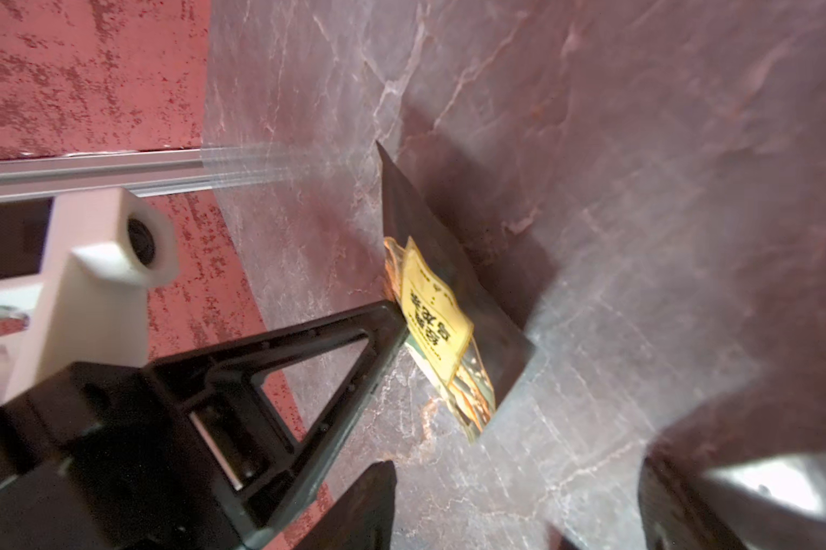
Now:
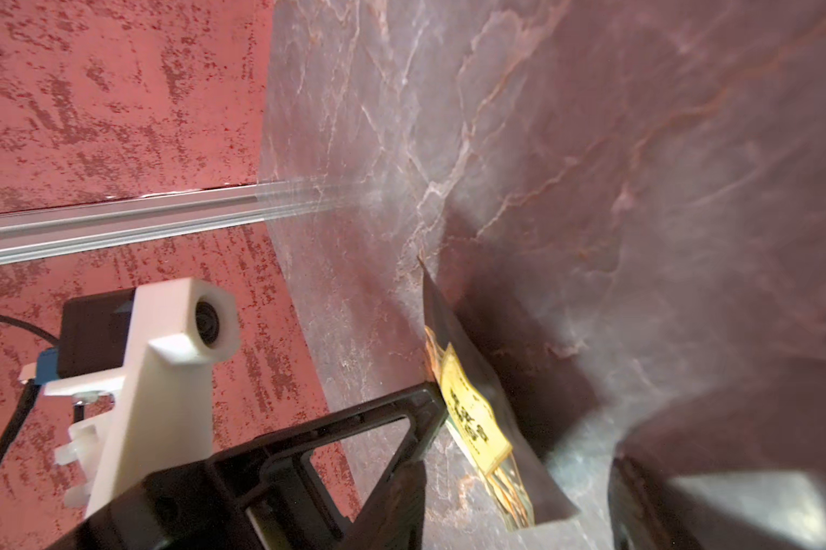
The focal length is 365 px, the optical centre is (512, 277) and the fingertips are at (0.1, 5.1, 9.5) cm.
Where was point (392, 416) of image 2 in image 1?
[350, 332]
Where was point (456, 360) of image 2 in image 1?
[416, 252]
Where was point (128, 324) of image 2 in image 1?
[46, 231]
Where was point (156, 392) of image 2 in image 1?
[81, 303]
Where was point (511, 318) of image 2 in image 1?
[469, 207]
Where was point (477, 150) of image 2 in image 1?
[432, 31]
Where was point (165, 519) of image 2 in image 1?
[96, 407]
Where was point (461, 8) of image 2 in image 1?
out of view
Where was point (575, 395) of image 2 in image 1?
[531, 269]
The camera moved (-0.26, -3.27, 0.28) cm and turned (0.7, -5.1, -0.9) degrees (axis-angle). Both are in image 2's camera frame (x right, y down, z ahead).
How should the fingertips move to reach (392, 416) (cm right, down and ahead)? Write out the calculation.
In image 1: (350, 332)
Lens distortion: small, but non-square pixels can throw off triangulation
Estimated depth ≈ 16.4 cm
Right of the camera ≈ -5.4 cm
Down from the camera ≈ 5.8 cm
Offset = (right, down, depth) - fingertips = (-5.4, 5.8, 16.4) - (0.1, 5.1, 9.5) = (-5.5, 0.7, 6.9) cm
Would closing now pinch that exact spot? no
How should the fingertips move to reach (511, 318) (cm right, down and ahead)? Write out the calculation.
In image 1: (469, 207)
Lens distortion: small
Without the rotation = (469, 207) rotated by (-0.7, 5.1, 0.9) degrees = (503, 212)
Shift in y = 212 - 318 = -106 px
Pixels from centre = 212 - 277 = -65 px
Depth = (focal length × move down - pixels from centre × move ahead) / shift = (365 × (-3.27) - (-65) × 0.28) / (-106) = (-1193.55 - (-18.2)) / (-106) = -1175.35 / (-106) = 11.1 cm
Right of the camera = (x - centre x) × depth / focal length = (511 - 512) × 11.1 / 365 = 0.0 cm
Down from the camera = (y - centre y) × depth / focal length = (318 - 277) × 11.1 / 365 = 1.2 cm
Offset = (right, down, depth) - fingertips = (0.0, 1.2, 11.1) - (0.1, 5.1, 9.5) = (-0.1, -3.9, 1.6) cm
Would closing now pinch that exact spot? no
